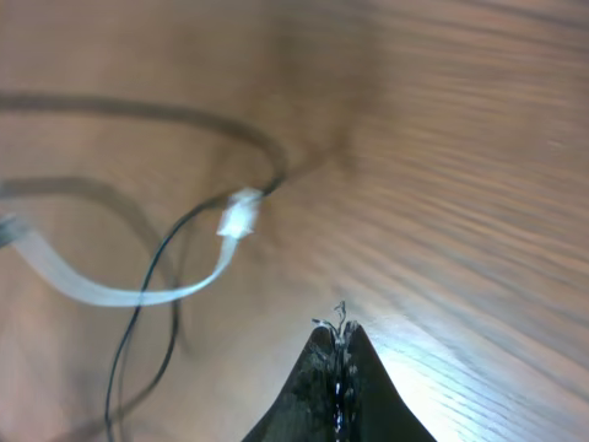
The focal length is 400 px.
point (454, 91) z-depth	9.7 inches
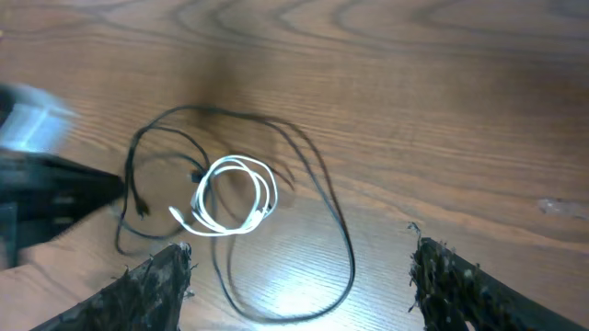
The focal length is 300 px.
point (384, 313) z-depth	13.0 inches
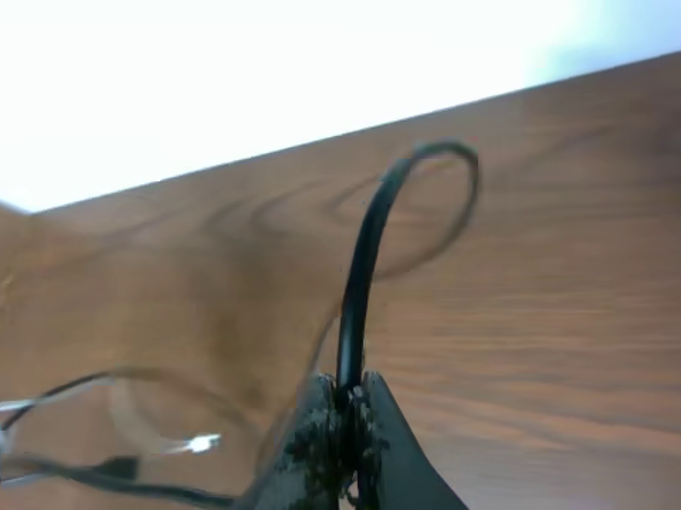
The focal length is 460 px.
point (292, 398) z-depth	19.6 inches
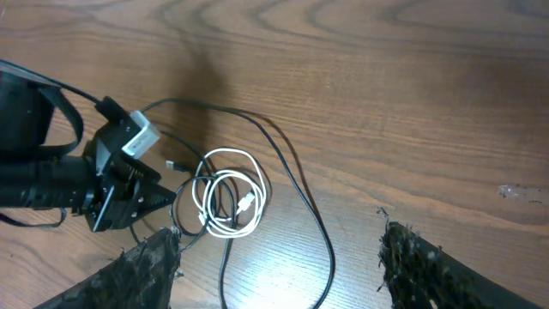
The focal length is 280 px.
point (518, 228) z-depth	11.3 inches
